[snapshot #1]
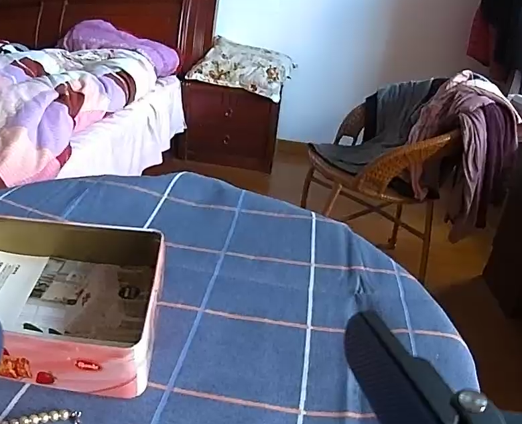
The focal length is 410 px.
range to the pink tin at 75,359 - 220 millimeters
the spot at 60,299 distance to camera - 311 millimeters
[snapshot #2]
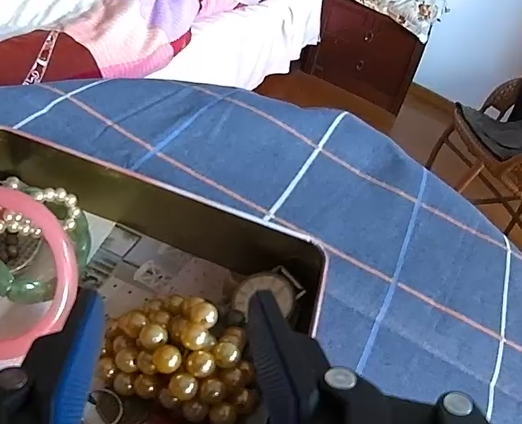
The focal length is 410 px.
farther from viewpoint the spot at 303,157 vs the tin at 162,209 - the spot at 303,157
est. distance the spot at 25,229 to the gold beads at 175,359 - 91 millimeters
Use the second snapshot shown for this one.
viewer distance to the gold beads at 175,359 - 143 millimeters
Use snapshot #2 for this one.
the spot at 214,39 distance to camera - 939 millimeters
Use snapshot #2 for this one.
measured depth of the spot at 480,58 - 1913 millimeters
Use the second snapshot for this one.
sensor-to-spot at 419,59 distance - 1720 millimeters
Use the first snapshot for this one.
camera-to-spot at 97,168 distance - 1157 millimeters
